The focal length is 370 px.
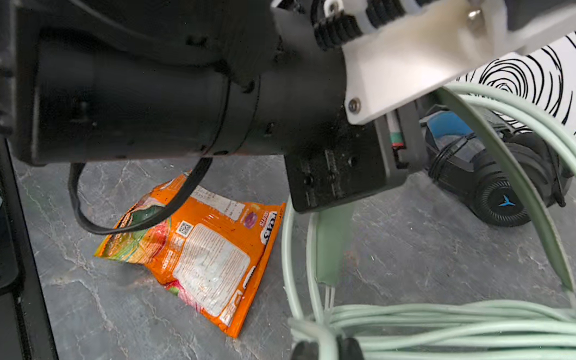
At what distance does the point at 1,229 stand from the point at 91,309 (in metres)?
0.118

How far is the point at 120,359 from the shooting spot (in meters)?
0.331

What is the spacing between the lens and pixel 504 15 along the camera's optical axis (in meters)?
0.098

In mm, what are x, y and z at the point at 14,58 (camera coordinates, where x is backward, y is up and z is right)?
(-86, 26, -60)

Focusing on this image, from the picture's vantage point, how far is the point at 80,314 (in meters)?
0.349

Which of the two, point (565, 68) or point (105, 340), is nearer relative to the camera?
point (105, 340)

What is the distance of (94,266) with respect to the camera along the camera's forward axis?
377 millimetres

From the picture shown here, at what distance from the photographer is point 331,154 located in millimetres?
161

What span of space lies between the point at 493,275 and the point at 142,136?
0.441m

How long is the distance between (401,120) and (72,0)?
116 millimetres

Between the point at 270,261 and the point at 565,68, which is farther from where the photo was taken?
the point at 565,68

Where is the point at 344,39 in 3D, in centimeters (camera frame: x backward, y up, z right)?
(-11.8, 4.4, 1.9)

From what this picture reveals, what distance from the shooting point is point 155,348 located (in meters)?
0.338

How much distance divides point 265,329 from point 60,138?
29.1cm

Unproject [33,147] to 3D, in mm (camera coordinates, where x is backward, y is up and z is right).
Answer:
(-108, 9, -69)

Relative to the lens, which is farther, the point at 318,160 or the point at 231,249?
the point at 231,249

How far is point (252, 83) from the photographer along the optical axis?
0.123m

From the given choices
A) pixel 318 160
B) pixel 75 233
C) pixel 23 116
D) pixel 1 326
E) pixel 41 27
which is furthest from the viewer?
pixel 75 233

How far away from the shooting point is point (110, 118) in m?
0.104

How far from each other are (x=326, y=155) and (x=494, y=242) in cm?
39.0

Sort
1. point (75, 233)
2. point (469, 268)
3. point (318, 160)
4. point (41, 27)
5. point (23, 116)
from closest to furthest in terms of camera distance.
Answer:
point (41, 27) < point (23, 116) < point (318, 160) < point (75, 233) < point (469, 268)

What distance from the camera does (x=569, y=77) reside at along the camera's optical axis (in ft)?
1.854
